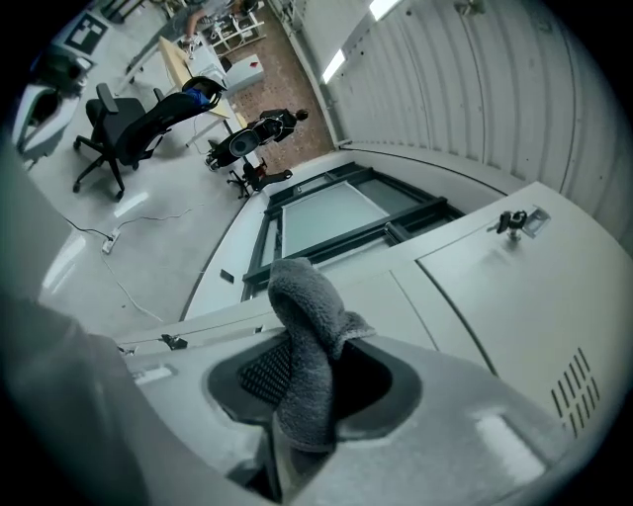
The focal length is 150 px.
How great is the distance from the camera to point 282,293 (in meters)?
0.089

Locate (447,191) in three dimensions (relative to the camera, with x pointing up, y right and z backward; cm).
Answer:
(64.2, 133.4, -117.2)

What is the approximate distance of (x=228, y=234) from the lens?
1.764 meters

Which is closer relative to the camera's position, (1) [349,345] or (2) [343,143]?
(1) [349,345]

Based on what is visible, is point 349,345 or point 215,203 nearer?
point 349,345

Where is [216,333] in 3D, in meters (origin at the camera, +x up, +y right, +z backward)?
(-0.107, -0.135, -0.163)

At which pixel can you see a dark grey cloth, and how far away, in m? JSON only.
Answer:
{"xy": [310, 337], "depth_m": 0.083}

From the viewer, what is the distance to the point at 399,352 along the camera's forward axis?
0.060 metres

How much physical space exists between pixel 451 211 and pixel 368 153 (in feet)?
6.573

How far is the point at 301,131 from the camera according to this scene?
3.418 m

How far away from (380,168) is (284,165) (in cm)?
265.5

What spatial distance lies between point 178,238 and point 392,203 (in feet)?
8.103

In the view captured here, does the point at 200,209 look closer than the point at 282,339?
No

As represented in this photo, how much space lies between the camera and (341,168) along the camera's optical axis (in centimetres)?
334.3

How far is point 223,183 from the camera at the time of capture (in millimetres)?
2266

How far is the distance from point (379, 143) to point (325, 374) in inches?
136.28

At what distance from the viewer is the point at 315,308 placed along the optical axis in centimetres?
8.4

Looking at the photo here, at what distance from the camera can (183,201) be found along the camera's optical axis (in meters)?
1.326
